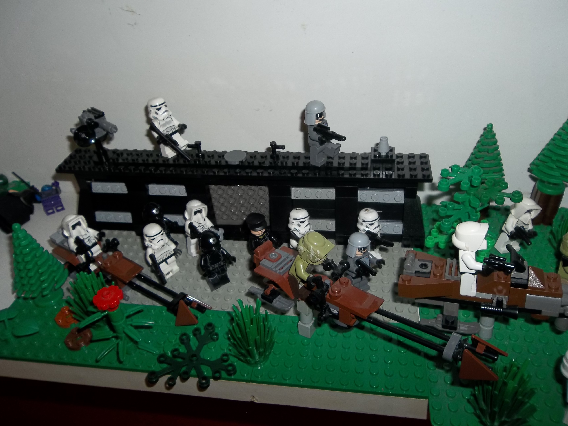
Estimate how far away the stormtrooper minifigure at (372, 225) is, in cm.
30.7
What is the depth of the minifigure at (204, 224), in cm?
33.0
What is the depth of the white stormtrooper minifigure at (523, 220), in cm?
30.3
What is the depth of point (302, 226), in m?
0.304
